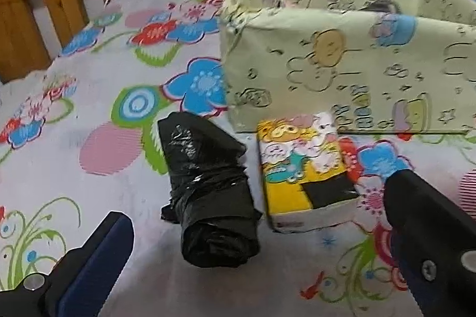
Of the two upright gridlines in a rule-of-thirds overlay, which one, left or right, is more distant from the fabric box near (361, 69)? left
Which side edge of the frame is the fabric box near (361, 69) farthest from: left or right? left
